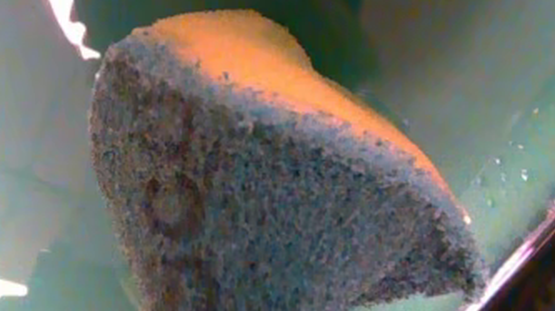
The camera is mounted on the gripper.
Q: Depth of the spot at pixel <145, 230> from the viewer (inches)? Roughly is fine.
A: 3
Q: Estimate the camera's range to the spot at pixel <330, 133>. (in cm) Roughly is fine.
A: 6
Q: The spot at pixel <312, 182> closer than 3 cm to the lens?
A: no
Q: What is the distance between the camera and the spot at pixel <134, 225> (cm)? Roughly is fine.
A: 7
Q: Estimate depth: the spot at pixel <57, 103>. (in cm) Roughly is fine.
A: 10
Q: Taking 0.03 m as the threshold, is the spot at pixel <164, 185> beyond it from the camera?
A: yes
